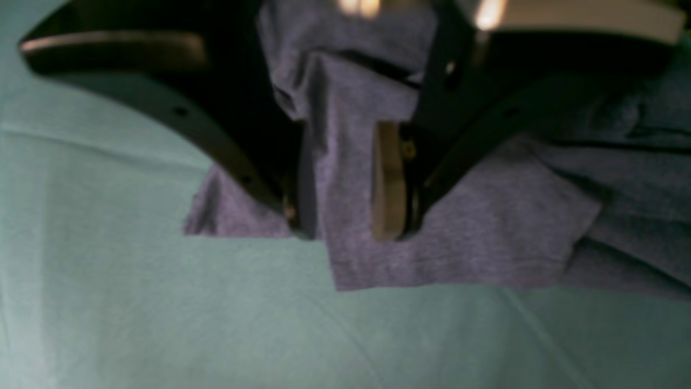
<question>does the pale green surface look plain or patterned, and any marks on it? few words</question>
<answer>plain, with faint creases</answer>
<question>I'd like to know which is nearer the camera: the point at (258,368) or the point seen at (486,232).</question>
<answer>point seen at (486,232)</answer>
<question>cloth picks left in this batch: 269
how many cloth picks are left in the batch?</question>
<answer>There are 269 cloth picks left.</answer>
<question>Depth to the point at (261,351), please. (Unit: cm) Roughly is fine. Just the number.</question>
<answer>24</answer>
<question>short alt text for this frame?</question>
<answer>Gripper over crumpled purple-grey cloth</answer>
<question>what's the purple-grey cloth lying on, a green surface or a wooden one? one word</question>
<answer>green</answer>
